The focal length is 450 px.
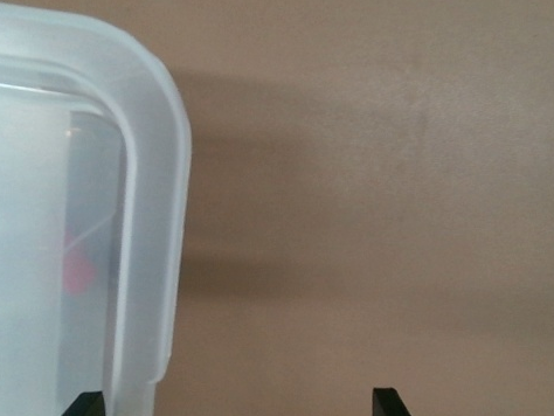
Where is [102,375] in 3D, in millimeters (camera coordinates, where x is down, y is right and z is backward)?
(105, -110, -275)

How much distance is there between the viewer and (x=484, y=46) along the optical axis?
0.291 metres

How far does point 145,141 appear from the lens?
14.9 cm

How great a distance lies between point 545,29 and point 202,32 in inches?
8.46

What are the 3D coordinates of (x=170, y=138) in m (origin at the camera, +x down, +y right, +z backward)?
(-0.023, -0.035, -0.150)

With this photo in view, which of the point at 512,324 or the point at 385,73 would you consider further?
the point at 512,324

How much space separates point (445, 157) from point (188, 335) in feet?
0.721

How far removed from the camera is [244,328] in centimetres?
32.6

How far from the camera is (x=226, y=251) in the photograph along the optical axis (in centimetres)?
31.8

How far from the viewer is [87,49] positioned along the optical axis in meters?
0.147

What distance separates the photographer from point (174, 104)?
150 mm

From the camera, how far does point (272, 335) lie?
0.326 metres

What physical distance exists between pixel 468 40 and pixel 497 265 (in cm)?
15.0

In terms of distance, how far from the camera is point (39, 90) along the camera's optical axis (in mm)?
250

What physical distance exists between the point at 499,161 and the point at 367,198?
0.292 ft

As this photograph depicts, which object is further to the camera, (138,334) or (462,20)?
(462,20)

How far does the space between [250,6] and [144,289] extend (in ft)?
0.694

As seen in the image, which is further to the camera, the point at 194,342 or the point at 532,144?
the point at 194,342

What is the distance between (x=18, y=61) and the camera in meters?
0.154

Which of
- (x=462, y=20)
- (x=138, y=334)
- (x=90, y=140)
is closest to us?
(x=138, y=334)

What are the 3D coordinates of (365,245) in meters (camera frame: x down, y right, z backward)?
(0.027, 0.061, -0.313)

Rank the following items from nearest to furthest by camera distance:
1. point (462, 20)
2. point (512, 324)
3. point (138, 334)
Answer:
point (138, 334) → point (462, 20) → point (512, 324)

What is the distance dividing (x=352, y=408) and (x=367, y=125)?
0.206 metres
